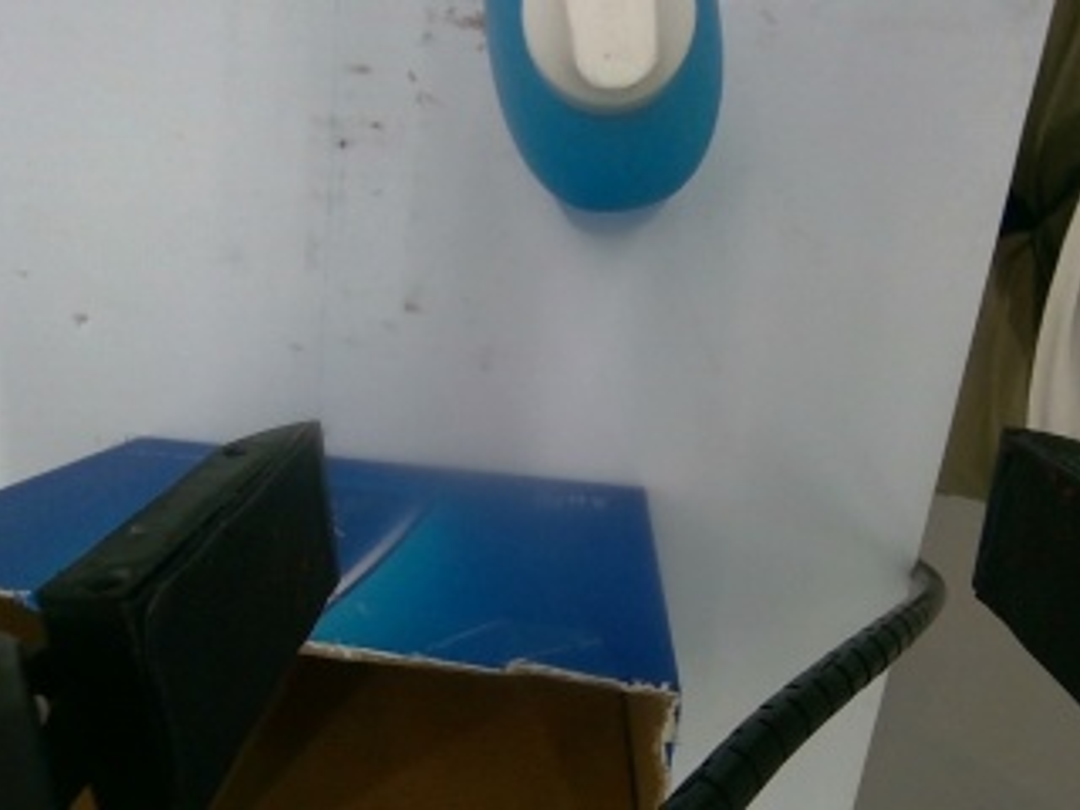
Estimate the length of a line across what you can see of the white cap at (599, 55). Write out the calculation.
True size ~ 2.9 cm
Endpoints: (531, 55), (683, 55)
Size in pixels = 683 - 531 = 152 px
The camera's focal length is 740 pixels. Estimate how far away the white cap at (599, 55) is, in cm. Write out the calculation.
Distance = focal length * true size / size in pixels = 740 * 2.9 / 152 = 14.1 cm
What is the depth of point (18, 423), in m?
0.342
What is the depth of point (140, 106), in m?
0.314
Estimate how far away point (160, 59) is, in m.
0.310
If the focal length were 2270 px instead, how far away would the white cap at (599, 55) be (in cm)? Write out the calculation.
Distance = focal length * true size / size in pixels = 2270 * 2.9 / 152 = 43.3 cm
